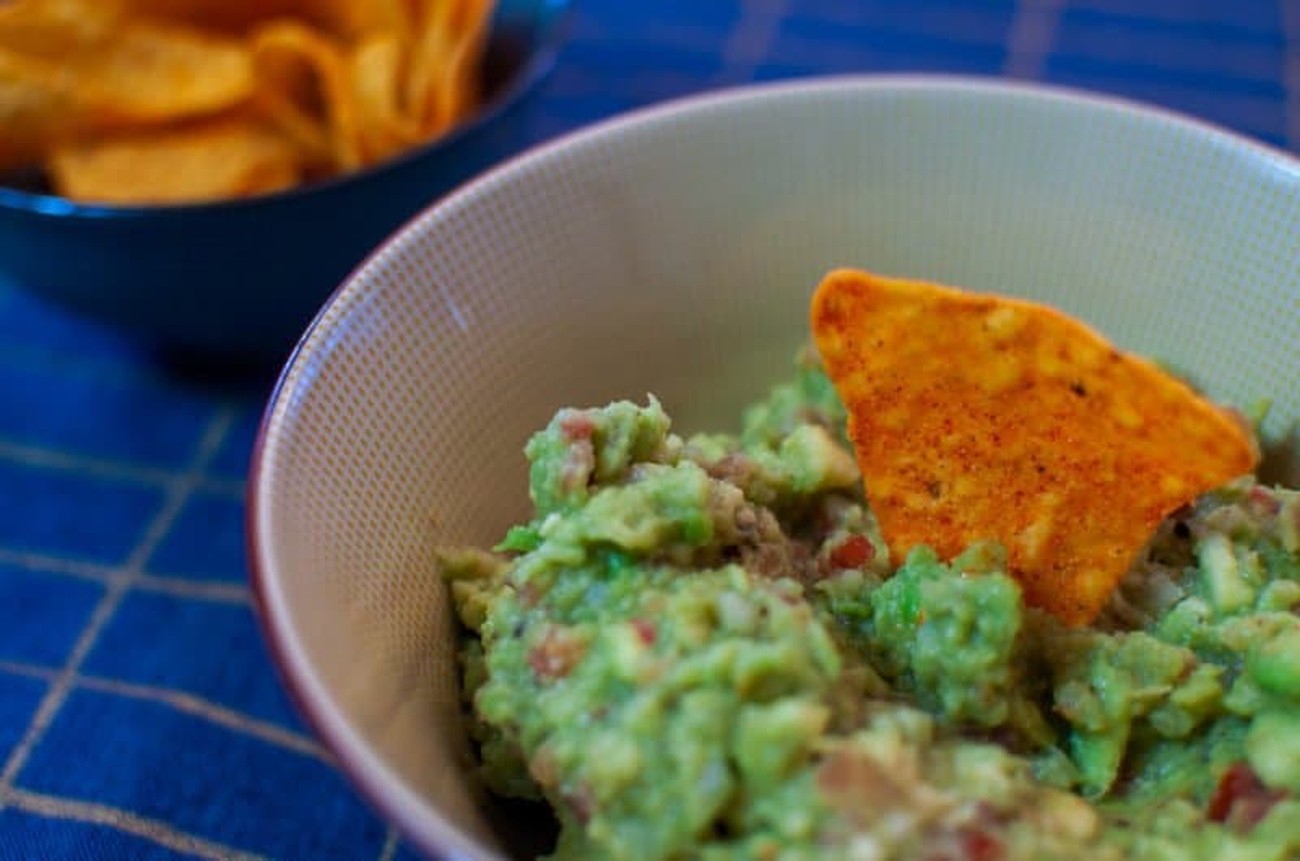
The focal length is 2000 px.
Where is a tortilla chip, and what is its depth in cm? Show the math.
Position in the image: (1016, 432)
Opposite edges: (814, 335), (1175, 507)
Size in pixels = √((1175 − 814)² + (507 − 335)²) = 400 px
Physical size ≈ 4.6 cm
Distance = focal length × physical size / size in pixels = 2000 × 4.6 / 400 = 23.0 cm
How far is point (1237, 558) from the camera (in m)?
0.231
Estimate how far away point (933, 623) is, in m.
0.219
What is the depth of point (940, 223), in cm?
27.7
